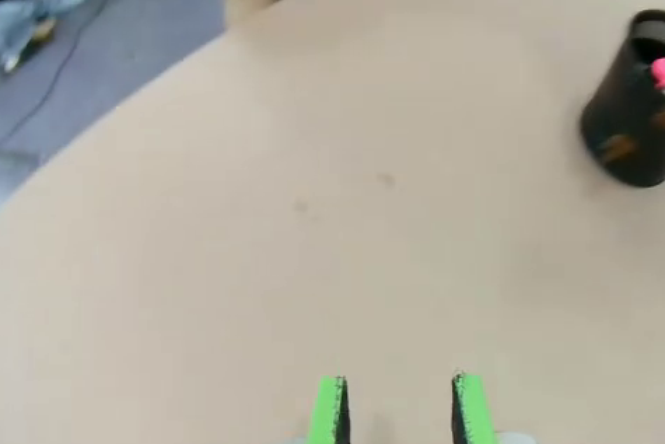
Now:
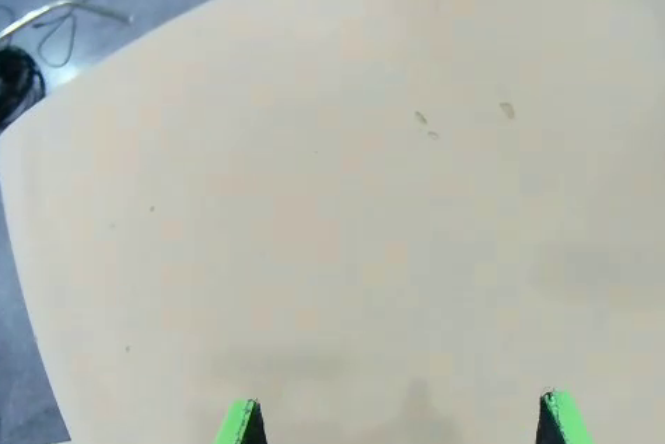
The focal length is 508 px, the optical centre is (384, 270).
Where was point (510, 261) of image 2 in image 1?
[422, 329]
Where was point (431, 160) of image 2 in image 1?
[321, 246]
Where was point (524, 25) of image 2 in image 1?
[389, 87]
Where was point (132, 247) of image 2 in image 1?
[52, 391]
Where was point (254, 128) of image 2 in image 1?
[143, 251]
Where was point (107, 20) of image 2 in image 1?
[20, 162]
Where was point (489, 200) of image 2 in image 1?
[387, 273]
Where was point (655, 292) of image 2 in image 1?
[584, 319]
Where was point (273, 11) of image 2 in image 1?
[144, 130]
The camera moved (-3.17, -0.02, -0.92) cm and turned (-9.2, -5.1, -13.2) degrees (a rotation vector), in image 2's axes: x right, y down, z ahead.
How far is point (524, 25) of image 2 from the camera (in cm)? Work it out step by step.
In image 1: (389, 87)
Lens distortion: too large to triangulate
Depth by eye ≈ 32.8 cm
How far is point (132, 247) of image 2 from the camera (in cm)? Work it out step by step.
In image 1: (52, 391)
Lens distortion: too large to triangulate
Depth by eye ≈ 31.4 cm
